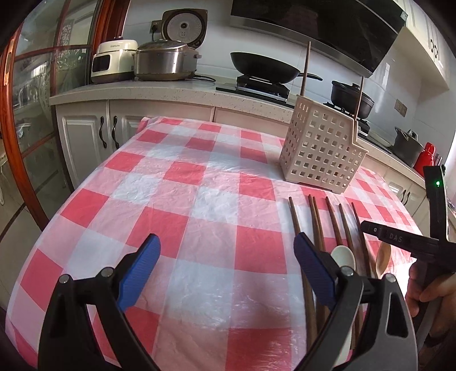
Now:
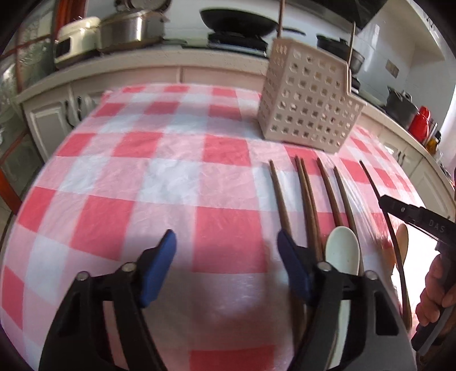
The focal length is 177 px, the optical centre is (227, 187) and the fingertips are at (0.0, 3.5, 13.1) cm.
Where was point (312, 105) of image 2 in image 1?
[324, 153]
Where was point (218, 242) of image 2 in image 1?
[252, 251]
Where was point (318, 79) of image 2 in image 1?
[330, 133]
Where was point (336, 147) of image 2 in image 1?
[342, 188]
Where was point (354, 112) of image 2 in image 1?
[358, 158]
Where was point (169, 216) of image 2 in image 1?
[216, 230]
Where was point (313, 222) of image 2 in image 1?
[320, 243]
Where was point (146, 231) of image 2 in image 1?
[198, 240]
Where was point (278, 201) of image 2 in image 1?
[295, 227]
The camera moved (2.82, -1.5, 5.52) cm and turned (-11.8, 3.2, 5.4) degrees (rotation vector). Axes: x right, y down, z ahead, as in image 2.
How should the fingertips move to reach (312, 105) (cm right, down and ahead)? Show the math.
In image 1: (324, 153)
Lens distortion: too large to triangulate
Depth ≈ 19.4 cm
Right of the camera ≈ 11.2 cm
Down from the camera ≈ -10.9 cm
From the fingertips = (right, down, depth) − fingertips = (11.2, -10.9, 19.4) − (0.0, 3.5, 13.1) = (11.2, -14.4, 6.3) cm
Between the fingers? no
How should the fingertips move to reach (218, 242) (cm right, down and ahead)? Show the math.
In image 1: (252, 251)
Lens distortion: small
Without the rotation = (252, 251) rotated by (11.8, -3.2, -5.4) degrees = (245, 210)
Disparity in y = 210 − 242 = -32 px
Pixels from centre = 210 − 187 = 23 px
Depth = (focal length × move down − pixels from centre × move ahead) ÷ disparity = (177 × (-1.5) − 23 × 5.52) ÷ (-32) = (-265.5 − 126.96) ÷ (-32) = -392.46 ÷ (-32) = 12.3 cm
Right of the camera = (x − centre x) × depth ÷ focal length = (218 − 227) × 12.3 ÷ 177 = -0.6 cm
Down from the camera = (y − centre y) × depth ÷ focal length = (242 − 187) × 12.3 ÷ 177 = 3.8 cm
From the fingertips = (right, down, depth) − fingertips = (-0.6, 3.8, 12.3) − (0.0, 3.5, 13.1) = (-0.6, 0.3, -0.8) cm
Between the fingers? yes
